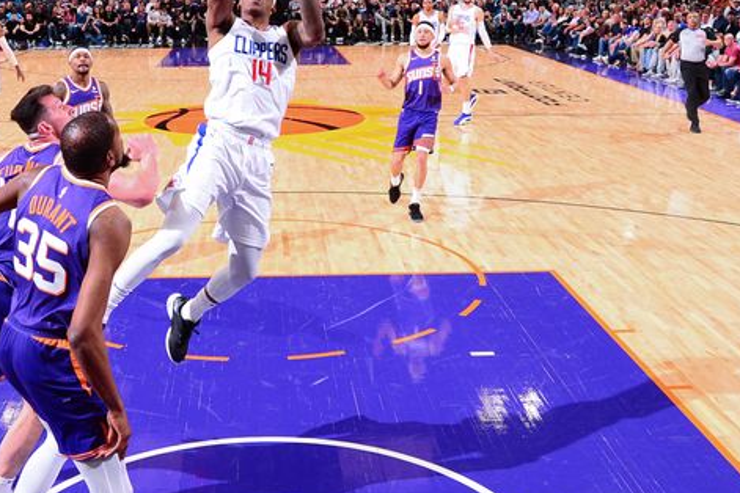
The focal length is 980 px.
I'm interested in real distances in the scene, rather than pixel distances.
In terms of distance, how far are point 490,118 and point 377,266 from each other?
7.97 meters

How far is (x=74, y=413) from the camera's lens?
3276 millimetres

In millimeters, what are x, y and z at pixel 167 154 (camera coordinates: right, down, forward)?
(-2578, -1169, 12303)

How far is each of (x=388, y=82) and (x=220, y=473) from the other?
16.4 feet

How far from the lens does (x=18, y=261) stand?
335 centimetres

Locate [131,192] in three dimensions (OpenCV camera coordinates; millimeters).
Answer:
(-1050, -238, 4246)

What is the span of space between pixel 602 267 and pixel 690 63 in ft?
22.7

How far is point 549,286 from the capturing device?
7.59 m

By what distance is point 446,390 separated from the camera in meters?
5.76

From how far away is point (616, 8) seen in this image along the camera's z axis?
23.4m

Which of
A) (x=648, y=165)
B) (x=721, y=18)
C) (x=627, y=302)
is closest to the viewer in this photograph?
(x=627, y=302)

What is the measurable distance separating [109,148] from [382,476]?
2.33m

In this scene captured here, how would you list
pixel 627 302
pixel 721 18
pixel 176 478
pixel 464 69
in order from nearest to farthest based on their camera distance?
pixel 176 478, pixel 627 302, pixel 464 69, pixel 721 18

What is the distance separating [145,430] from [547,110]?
12.3 meters

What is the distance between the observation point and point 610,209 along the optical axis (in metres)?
9.98

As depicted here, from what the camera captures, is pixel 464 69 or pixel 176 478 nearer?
pixel 176 478

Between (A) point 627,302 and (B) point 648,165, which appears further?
(B) point 648,165

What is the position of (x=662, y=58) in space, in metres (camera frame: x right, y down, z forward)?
(5.79, -3.75, 20.02)

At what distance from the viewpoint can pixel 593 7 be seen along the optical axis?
26.0 meters

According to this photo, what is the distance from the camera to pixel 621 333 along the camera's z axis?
673 cm

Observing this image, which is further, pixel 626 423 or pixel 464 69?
pixel 464 69

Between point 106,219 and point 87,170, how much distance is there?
0.72 ft

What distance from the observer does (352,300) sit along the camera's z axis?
718cm
